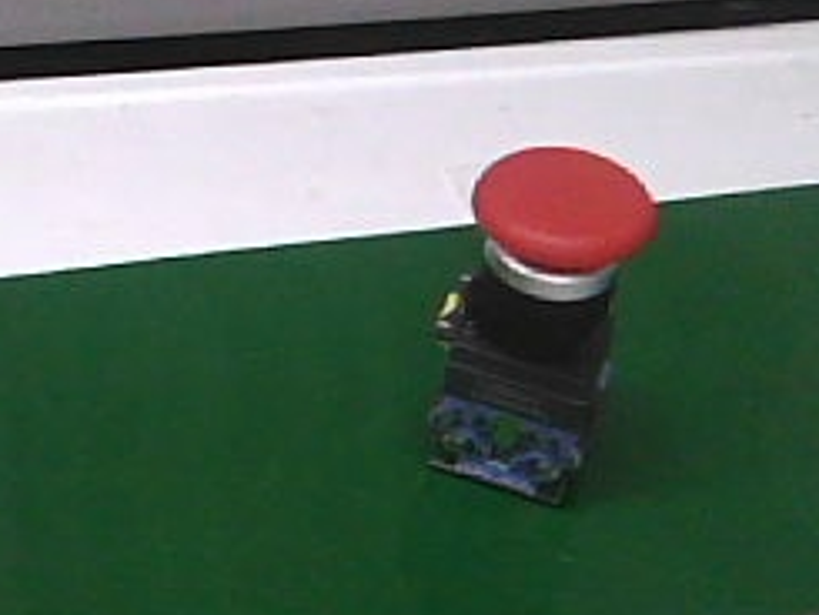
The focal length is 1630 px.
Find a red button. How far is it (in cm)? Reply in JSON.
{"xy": [559, 208], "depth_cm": 33.5}
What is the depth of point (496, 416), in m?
0.367
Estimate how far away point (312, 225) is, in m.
0.563
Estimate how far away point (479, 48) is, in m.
0.645
